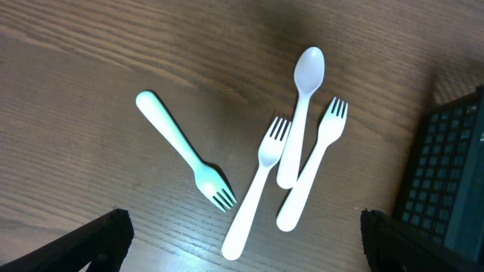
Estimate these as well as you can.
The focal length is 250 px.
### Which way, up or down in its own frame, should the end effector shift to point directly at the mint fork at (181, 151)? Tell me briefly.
The gripper should go down.

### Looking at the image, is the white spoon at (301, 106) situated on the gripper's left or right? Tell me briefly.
Right, that's it.

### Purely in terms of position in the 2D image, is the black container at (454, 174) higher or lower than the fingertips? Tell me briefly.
In the 2D image, the black container at (454, 174) appears higher than the fingertips.

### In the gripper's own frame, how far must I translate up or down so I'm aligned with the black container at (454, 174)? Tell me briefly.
You'd move 4.9cm down.

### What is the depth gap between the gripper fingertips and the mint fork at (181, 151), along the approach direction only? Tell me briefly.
16.2cm or so.

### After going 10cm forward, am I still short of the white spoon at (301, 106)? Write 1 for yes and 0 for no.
1

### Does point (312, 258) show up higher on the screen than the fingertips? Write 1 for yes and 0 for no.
0.

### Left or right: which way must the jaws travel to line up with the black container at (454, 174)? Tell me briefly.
Right.

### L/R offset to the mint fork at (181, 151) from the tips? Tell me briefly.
Around 6.7cm left.

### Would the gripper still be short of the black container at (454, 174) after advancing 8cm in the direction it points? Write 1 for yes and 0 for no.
1

